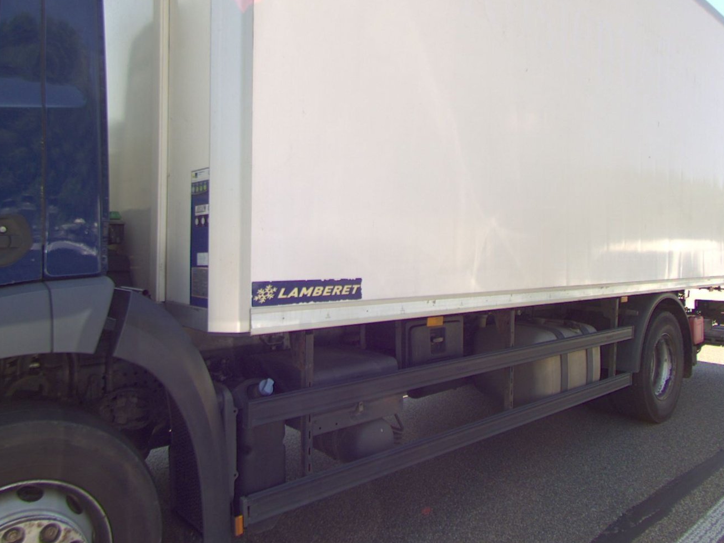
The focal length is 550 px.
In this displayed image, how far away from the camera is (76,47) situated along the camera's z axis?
179cm

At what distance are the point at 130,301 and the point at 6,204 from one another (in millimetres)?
1012

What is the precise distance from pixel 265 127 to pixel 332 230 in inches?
20.6

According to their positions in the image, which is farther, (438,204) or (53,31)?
(438,204)

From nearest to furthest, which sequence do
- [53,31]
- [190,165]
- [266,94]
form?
[53,31]
[266,94]
[190,165]

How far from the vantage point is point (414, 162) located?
2.77 m

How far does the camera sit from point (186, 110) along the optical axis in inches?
99.4

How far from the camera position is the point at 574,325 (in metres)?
5.29

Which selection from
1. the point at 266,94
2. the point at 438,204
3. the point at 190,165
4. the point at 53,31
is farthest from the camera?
the point at 438,204

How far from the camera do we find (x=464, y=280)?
9.93ft

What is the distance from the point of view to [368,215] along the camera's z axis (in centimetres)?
254

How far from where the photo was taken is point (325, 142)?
2395 millimetres

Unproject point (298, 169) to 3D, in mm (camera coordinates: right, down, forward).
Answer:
(-267, -413, 2298)

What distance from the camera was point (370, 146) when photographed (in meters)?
2.55

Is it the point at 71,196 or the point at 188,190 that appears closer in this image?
the point at 71,196

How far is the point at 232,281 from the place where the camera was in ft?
7.18

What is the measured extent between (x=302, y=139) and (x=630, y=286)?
3388 millimetres

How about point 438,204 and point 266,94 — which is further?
point 438,204

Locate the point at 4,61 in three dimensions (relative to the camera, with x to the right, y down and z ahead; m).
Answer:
(-1.24, -0.70, 1.83)

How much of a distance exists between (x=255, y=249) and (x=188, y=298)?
0.57 meters

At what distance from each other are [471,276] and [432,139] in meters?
0.76

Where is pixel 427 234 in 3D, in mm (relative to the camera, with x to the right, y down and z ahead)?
(333, -185, 2831)

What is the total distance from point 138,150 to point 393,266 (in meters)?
1.28
